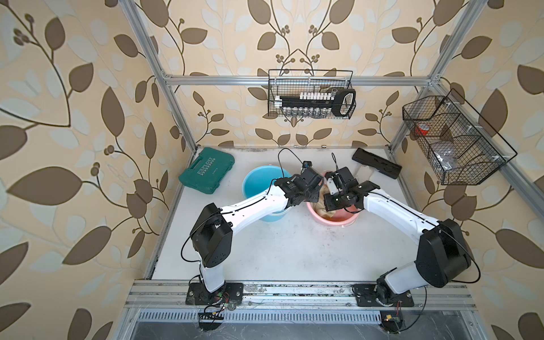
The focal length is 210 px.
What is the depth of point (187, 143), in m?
1.208
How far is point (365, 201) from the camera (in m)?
0.596
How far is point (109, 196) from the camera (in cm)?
66.4
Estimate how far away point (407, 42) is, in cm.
82.7
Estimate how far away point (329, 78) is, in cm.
92.9
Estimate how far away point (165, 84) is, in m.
0.938
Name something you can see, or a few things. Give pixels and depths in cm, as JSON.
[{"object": "black socket set holder", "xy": [339, 102], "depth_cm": 84.6}, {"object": "clear plastic bag in basket", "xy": [447, 159], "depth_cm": 73.6}, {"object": "aluminium base rail", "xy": [138, 294], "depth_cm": 76.7}, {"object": "green tool case", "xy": [206, 172], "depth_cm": 104.4}, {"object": "black plastic tray", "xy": [392, 170], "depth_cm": 109.3}, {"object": "red tape roll", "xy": [422, 130], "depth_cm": 82.3}]
